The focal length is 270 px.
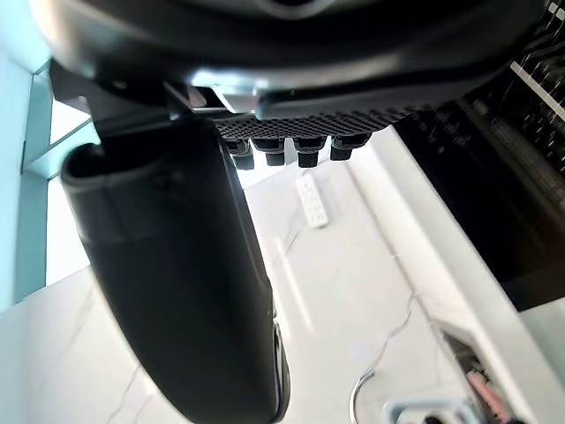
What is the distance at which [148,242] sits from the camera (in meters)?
0.046

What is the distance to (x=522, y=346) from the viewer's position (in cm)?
27.5

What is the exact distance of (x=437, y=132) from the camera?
412 millimetres

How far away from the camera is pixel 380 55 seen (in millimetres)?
43

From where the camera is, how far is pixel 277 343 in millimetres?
78

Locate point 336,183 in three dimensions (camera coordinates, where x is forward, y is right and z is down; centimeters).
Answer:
(102.6, 18.6, -13.0)

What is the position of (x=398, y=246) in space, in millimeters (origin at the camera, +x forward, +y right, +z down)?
(693, 286, 77)

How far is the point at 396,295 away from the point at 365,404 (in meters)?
0.327

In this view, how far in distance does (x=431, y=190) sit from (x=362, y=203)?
615 mm

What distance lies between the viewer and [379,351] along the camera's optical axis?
0.809 meters

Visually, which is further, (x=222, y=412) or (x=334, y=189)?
(x=334, y=189)

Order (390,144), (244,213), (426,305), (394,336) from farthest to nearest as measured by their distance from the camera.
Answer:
(394,336) → (426,305) → (390,144) → (244,213)

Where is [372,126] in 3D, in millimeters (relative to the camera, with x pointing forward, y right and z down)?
(83, 26, -28)

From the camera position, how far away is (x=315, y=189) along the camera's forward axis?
3.372ft

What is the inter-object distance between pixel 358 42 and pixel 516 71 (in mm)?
553

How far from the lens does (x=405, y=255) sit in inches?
24.36

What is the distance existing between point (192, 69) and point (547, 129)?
531 mm

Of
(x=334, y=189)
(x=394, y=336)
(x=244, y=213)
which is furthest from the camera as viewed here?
(x=334, y=189)

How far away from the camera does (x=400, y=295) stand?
0.832 m

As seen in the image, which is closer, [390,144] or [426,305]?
[390,144]

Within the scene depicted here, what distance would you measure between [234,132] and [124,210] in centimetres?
5.1

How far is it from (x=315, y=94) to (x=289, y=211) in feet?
3.323

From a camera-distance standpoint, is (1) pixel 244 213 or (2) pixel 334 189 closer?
(1) pixel 244 213
